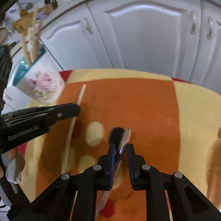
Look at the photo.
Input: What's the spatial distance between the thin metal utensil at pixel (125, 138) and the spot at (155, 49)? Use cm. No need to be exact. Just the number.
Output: 45
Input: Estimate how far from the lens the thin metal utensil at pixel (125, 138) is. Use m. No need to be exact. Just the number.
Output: 0.13
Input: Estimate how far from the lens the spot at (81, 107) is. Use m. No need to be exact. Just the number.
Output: 0.21
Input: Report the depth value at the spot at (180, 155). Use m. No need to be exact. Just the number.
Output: 0.11
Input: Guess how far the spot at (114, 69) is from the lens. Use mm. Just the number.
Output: 236
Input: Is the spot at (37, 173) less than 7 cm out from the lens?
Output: Nope
